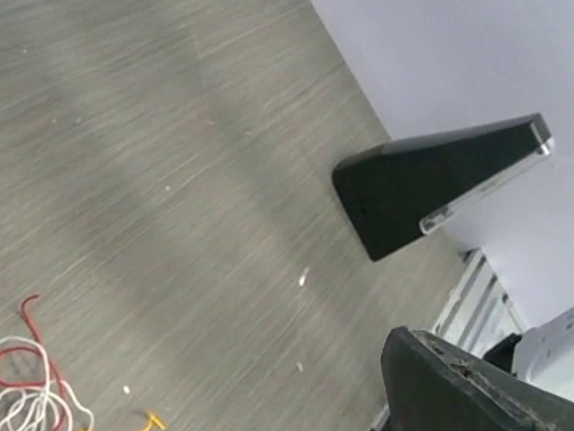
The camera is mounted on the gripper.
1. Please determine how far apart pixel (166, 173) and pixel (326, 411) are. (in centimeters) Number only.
25.3
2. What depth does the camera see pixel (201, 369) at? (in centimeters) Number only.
52.6
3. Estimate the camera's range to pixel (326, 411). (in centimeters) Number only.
61.4
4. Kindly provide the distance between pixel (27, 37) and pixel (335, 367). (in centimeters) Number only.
39.0
